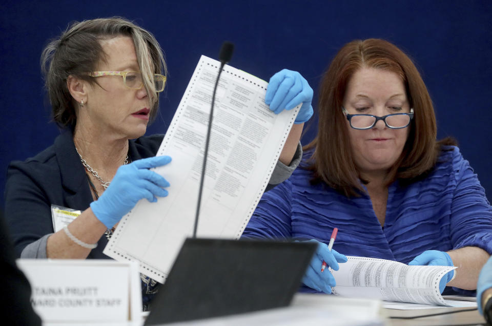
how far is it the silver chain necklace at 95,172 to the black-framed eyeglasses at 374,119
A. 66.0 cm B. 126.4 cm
A

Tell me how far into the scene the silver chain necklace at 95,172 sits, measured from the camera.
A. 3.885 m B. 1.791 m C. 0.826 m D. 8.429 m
B

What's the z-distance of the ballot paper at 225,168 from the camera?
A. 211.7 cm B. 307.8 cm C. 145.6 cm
C

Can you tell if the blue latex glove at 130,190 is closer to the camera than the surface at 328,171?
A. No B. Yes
B

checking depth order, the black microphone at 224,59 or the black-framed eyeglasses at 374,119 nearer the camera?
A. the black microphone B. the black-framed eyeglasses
A

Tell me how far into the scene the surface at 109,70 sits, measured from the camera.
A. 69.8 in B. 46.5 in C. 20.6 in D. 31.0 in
A

